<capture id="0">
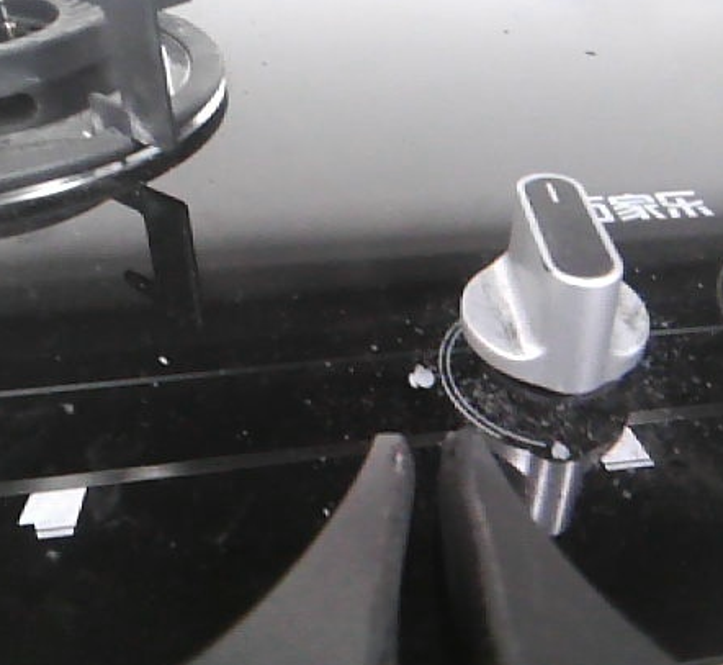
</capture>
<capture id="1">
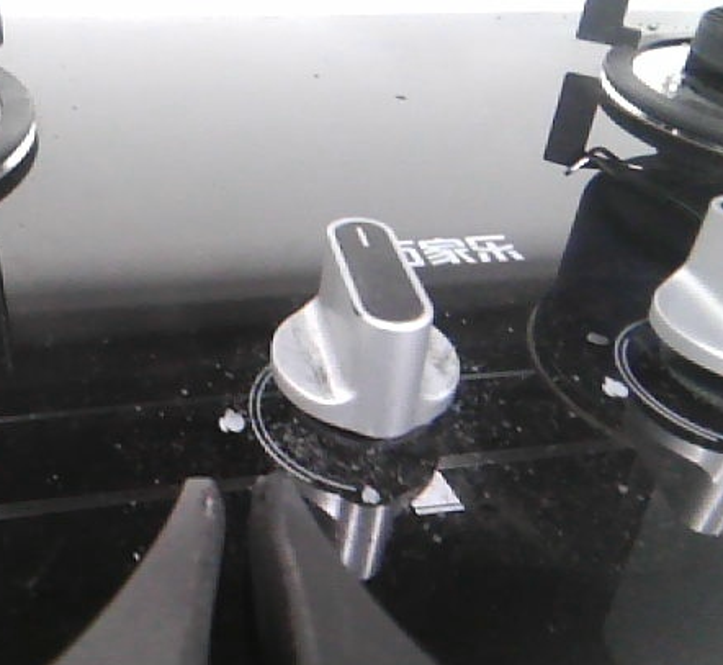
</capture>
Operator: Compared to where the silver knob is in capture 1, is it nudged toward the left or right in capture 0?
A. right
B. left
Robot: A. right
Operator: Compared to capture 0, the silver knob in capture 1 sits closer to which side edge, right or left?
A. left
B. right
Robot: A. left
